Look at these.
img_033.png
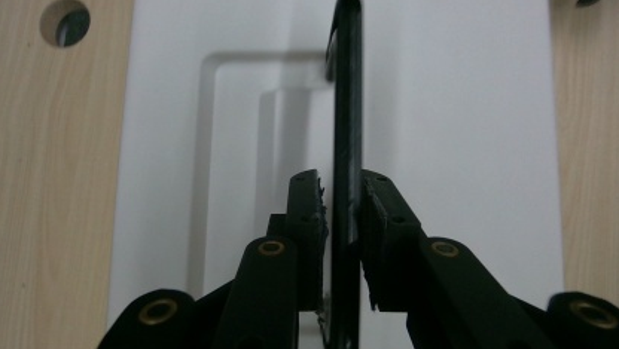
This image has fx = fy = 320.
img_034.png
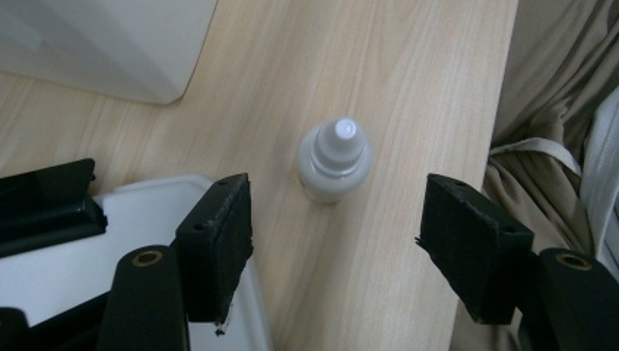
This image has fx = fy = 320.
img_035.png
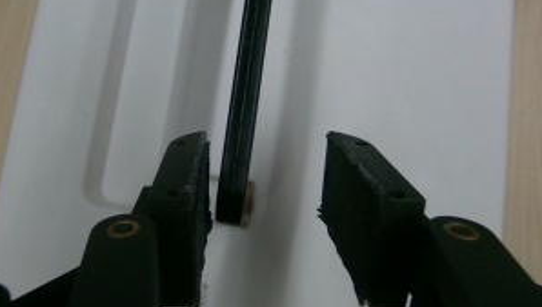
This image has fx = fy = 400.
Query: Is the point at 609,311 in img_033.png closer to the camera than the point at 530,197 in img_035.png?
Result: yes
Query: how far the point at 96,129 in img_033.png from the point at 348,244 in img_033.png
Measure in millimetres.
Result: about 294 mm
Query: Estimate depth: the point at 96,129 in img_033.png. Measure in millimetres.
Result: about 291 mm
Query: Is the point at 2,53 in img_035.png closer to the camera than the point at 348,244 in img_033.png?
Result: no
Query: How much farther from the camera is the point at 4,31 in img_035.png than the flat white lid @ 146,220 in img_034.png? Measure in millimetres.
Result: 146 mm
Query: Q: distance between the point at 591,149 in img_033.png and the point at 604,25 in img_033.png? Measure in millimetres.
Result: about 106 mm
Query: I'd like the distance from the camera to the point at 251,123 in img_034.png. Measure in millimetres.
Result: about 182 mm
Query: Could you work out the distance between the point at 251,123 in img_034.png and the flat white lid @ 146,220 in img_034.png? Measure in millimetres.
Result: about 75 mm
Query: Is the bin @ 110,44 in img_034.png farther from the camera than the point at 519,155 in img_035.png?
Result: no
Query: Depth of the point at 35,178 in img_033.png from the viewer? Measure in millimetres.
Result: about 290 mm
